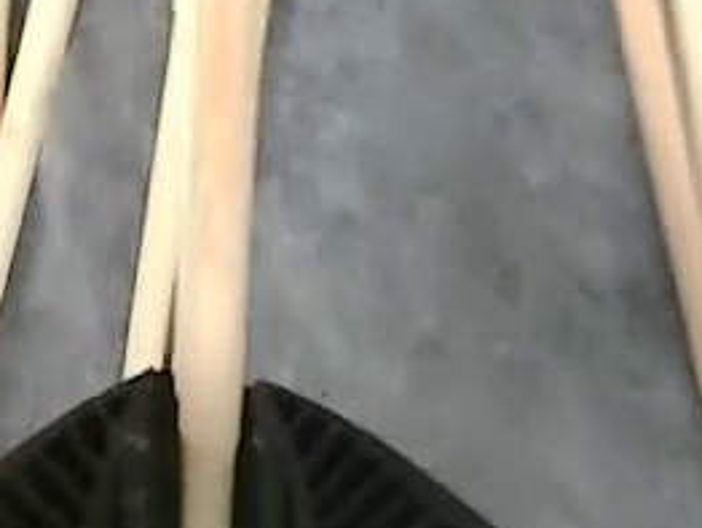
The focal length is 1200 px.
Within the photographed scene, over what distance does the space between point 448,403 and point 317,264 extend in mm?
35

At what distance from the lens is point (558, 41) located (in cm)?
17.4

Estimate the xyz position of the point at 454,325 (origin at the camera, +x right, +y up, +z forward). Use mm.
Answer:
(16, -10, 192)

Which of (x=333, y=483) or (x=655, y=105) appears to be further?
(x=655, y=105)

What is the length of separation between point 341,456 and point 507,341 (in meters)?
0.083

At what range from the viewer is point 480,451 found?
20.4 centimetres

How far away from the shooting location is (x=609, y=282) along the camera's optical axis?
0.194 meters

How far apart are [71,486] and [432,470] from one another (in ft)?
0.345

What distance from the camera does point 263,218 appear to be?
0.584ft

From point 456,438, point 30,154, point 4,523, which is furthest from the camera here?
point 456,438

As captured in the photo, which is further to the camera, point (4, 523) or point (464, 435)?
point (464, 435)

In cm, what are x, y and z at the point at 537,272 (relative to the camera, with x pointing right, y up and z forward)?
(2.9, -0.1, 19.1)

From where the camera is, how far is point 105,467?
4.30 inches

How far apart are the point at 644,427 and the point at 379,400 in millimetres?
47

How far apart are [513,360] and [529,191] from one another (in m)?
0.030

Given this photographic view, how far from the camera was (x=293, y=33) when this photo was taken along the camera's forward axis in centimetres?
16.6

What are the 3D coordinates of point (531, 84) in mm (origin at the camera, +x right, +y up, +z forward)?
(26, 26, 176)

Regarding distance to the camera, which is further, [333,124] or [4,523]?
[333,124]

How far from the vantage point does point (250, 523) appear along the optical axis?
121mm

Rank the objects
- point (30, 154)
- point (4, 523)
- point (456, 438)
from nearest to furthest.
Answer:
point (4, 523) < point (30, 154) < point (456, 438)

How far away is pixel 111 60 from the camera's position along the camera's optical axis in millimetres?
163

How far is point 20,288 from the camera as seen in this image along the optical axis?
17.6cm
